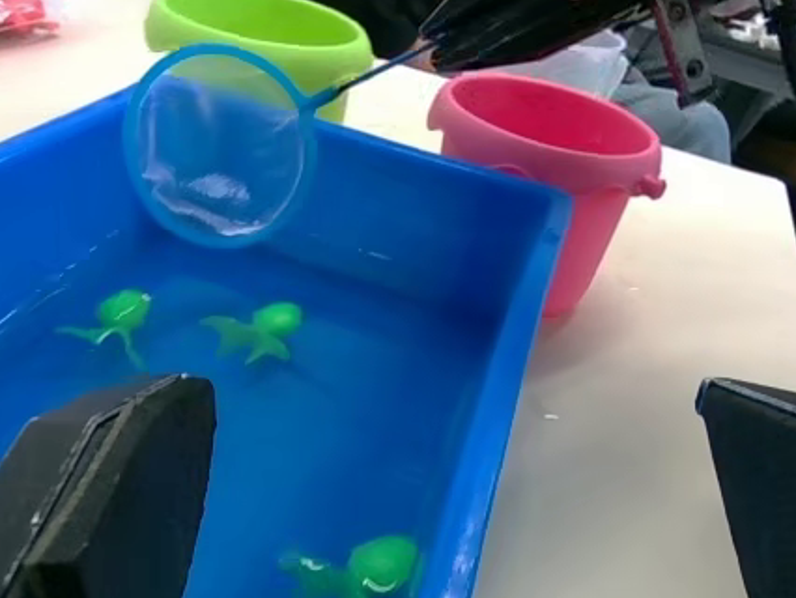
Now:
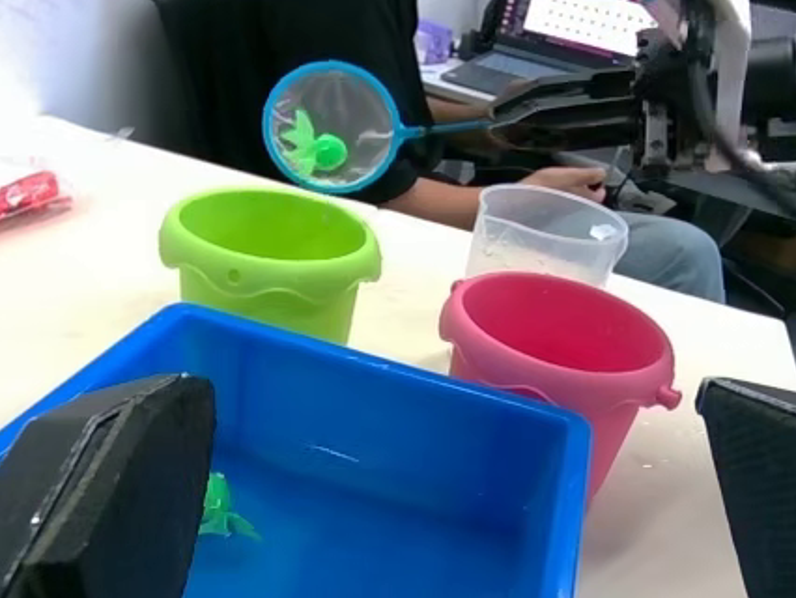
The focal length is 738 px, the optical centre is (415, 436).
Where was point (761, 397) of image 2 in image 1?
on the gripper
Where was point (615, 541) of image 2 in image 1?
[596, 345]
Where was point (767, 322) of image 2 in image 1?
[770, 183]
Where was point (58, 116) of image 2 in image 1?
out of view
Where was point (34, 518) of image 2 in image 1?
on the gripper
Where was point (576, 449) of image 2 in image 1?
[556, 214]
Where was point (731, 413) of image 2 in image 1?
on the gripper
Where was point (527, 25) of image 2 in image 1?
out of view
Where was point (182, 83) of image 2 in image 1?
out of view
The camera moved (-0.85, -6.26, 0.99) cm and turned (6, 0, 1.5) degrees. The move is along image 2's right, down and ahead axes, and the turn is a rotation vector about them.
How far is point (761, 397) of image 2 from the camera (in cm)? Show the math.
In image 1: it moves with the camera, so can't triangulate
Depth ≈ 8.4 cm
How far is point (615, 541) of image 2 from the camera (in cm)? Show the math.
In image 1: (596, 345)
Lens distortion: small
Without the rotation = (596, 345) rotated by (-6, 0, -1.5) degrees = (593, 418)
Disparity in y = 418 − 541 = -123 px
Pixels from centre = 418 − 436 = -18 px
Depth = (focal length × move down − pixels from centre × move ahead) / disparity = (738 × (-6.26) − (-18) × 0.99) / (-123) = (-4619.88 − (-17.82)) / (-123) = -4602.06 / (-123) = 37.4 cm
